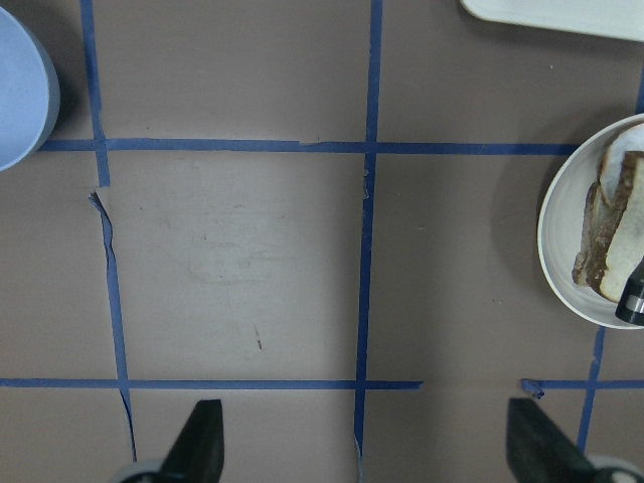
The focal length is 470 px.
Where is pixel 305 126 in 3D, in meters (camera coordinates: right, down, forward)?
(-0.017, -0.103, 0.412)

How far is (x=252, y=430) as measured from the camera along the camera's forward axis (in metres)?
0.49

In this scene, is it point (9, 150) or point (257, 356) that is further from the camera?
point (257, 356)

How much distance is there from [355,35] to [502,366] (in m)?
0.35

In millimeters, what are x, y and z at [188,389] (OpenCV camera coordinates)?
(-138, 149, 474)

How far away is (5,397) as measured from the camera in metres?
0.47

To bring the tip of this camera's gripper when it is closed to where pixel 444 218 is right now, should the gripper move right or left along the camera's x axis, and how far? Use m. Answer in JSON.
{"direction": "right", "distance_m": 0.099}

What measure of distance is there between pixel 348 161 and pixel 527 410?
0.31m

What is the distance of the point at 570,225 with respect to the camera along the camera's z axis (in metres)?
0.43

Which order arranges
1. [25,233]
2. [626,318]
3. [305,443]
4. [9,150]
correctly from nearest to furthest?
[626,318], [9,150], [25,233], [305,443]

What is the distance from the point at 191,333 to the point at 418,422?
0.25m

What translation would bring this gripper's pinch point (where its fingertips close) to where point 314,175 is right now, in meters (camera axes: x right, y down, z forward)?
(-0.022, -0.119, 0.263)

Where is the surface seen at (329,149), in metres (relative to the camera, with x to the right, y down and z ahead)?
(0.004, -0.084, 0.418)

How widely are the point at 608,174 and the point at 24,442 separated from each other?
627mm

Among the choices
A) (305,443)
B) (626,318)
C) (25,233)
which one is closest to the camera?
(626,318)

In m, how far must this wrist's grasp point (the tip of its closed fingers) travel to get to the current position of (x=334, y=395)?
0.33

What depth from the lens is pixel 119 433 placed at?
1.590ft

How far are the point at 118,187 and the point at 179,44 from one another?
0.448 ft

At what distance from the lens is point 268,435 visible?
489 millimetres

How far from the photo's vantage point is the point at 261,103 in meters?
0.41

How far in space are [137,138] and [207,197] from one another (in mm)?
79

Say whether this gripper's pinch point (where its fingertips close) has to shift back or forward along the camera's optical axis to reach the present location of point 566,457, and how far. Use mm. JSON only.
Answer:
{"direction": "back", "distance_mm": 49}

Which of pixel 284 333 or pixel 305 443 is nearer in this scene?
pixel 284 333

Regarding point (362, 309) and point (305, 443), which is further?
point (305, 443)

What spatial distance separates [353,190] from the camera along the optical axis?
42.7 cm

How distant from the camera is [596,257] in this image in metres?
0.42

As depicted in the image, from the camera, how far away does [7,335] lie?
0.45 meters
